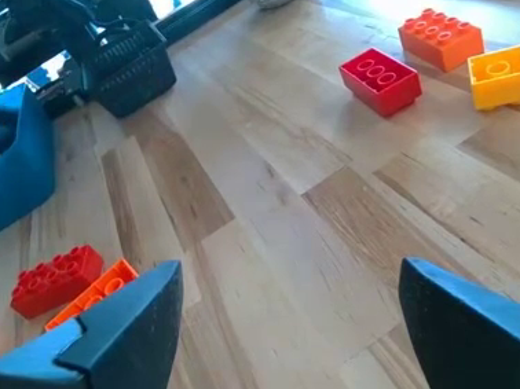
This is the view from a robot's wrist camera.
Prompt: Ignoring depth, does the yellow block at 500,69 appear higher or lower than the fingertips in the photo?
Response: Higher

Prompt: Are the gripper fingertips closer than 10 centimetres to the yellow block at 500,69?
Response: No

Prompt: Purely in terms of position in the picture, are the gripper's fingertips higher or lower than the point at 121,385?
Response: Higher

